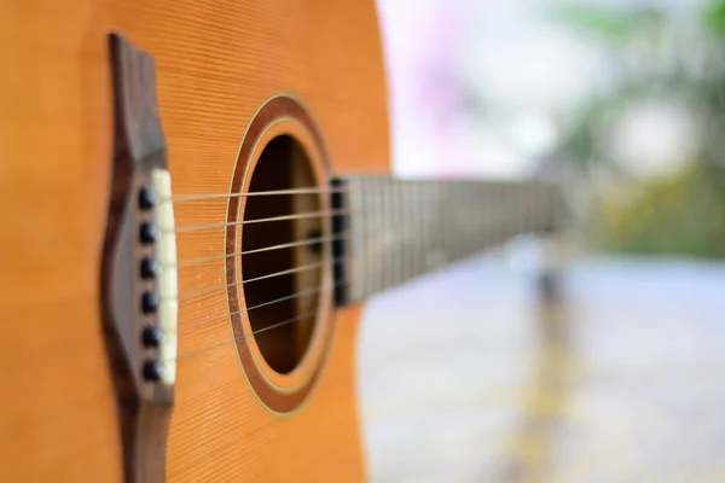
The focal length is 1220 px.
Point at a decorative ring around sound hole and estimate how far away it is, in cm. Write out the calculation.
Pixel: (301, 291)
Endpoints: (279, 95), (282, 412)
Size in the image = √((282 − 279)² + (412 − 95)²) = 317 px
Physical size ≈ 14.0 cm
Distance = focal length × physical size ÷ size in the image = 1220 × 14.0 ÷ 317 = 53.9 cm
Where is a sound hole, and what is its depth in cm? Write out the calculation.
Pixel: (268, 266)
Endpoints: (280, 372), (283, 135)
Size in the image = √((283 − 280)² + (372 − 135)²) = 237 px
Physical size ≈ 10.7 cm
Distance = focal length × physical size ÷ size in the image = 1220 × 10.7 ÷ 237 = 55.1 cm
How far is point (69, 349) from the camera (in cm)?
37.6
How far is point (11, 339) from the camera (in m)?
0.36
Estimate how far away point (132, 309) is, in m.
0.40
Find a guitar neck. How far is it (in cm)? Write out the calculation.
Pixel: (428, 225)
Endpoints: (334, 246), (561, 198)
Size in the image = √((561 − 334)² + (246 − 198)²) = 232 px
Physical size ≈ 12.7 cm
Distance = focal length × physical size ÷ size in the image = 1220 × 12.7 ÷ 232 = 66.8 cm
